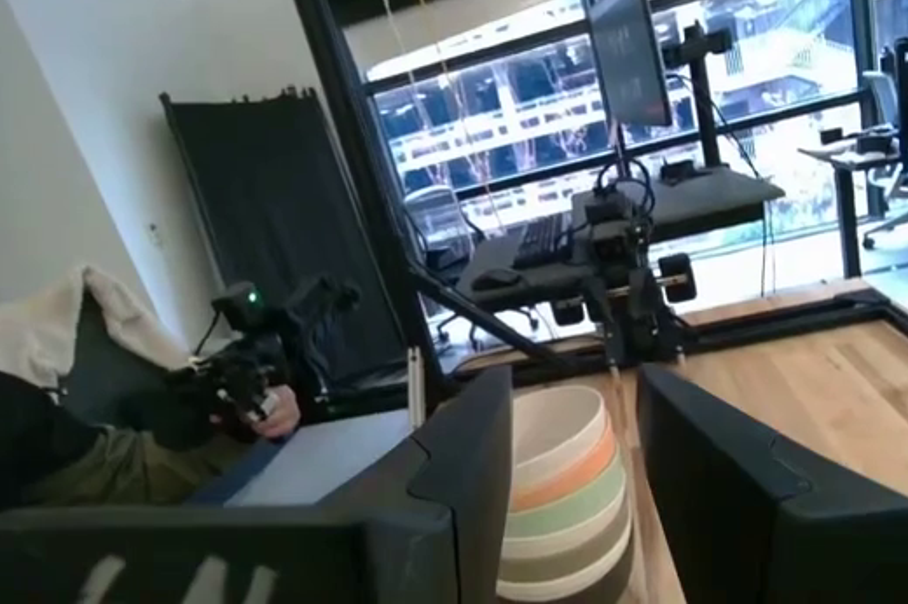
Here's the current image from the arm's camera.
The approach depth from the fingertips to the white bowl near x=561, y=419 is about 13.7 in.
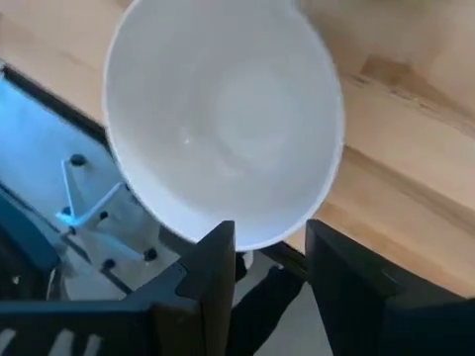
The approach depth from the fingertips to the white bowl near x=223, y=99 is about 5.6 in.
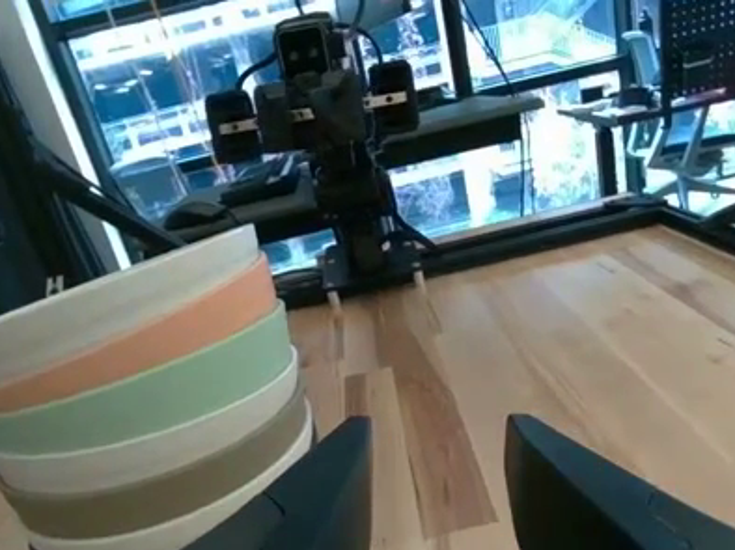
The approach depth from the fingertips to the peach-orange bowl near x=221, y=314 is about 5.6 in.
